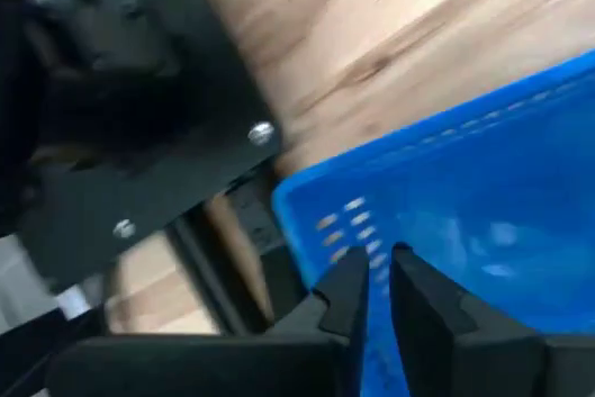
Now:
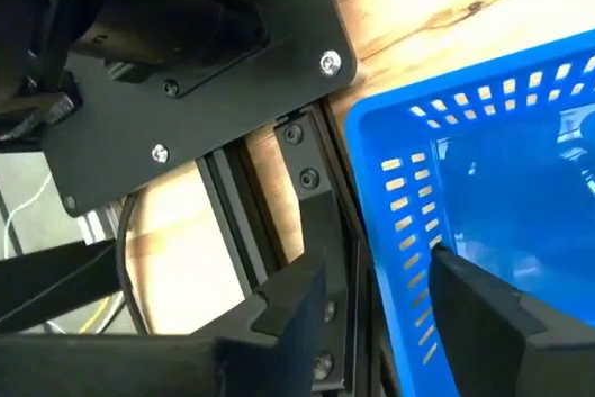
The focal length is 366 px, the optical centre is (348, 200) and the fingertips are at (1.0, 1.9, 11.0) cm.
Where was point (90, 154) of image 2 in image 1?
[60, 237]
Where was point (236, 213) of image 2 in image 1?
[203, 271]
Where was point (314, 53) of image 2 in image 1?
[245, 127]
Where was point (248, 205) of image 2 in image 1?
[213, 262]
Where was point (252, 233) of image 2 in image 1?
[222, 288]
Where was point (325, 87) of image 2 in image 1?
[261, 154]
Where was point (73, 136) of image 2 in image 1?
[42, 221]
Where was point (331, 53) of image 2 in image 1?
[257, 126]
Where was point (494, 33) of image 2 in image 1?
[400, 85]
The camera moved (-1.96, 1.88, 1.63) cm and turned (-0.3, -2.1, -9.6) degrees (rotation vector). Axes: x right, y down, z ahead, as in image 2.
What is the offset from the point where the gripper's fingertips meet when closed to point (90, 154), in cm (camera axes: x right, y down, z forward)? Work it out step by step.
Match in image 1: (60, 237)
Lens distortion: small
Without the rotation = (60, 237) rotated by (0.3, 2.1, 9.6) degrees = (79, 188)
Disparity in y = 188 − 154 = 34 px
Pixels from centre = 188 − 200 = -12 px
Depth = (focal length × move down − pixels from centre × move ahead) / disparity = (366 × 1.88 − (-12) × 1.63) / 34 = (688.08 − (-19.56)) / 34 = 707.64 / 34 = 20.8 cm
Right of the camera ≈ -14.9 cm
Down from the camera ≈ -2.6 cm
From the fingertips = (right, down, depth) − fingertips = (-14.9, -2.6, 20.8) − (1.0, 1.9, 11.0) = (-15.9, -4.5, 9.8) cm
Between the fingers? no
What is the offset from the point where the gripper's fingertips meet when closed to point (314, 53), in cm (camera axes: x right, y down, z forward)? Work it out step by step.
Match in image 1: (245, 127)
Lens distortion: small
Without the rotation = (245, 127) rotated by (0.3, 2.1, 9.6) degrees = (273, 111)
Disparity in y = 111 − 53 = 58 px
Pixels from centre = 111 − 200 = -89 px
Depth = (focal length × move down − pixels from centre × move ahead) / disparity = (366 × 1.88 − (-89) × 1.63) / 58 = (688.08 − (-145.07)) / 58 = 833.15 / 58 = 14.4 cm
Right of the camera = (x − centre x) × depth / focal length = (314 − 348) × 14.4 / 366 = -1.3 cm
Down from the camera = (y − centre y) × depth / focal length = (53 − 200) × 14.4 / 366 = -5.8 cm
From the fingertips = (right, down, depth) − fingertips = (-1.3, -5.8, 14.4) − (1.0, 1.9, 11.0) = (-2.3, -7.7, 3.4) cm
Between the fingers? no
